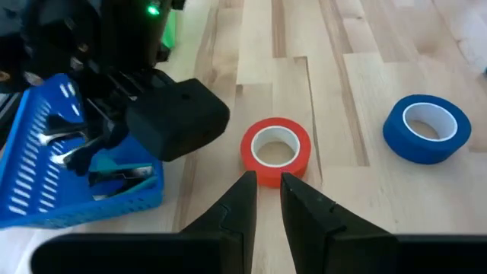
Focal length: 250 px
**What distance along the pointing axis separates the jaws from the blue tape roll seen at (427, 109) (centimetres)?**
12.7

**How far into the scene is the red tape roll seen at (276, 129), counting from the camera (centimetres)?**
23.1

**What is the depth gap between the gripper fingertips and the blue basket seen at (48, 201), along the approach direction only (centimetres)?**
9.0

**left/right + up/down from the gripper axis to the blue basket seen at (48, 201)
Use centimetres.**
left 18.8 / down 7.2

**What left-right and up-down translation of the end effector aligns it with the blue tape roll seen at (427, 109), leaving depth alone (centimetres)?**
right 15.8 / up 0.5

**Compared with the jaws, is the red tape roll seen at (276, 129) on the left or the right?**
right

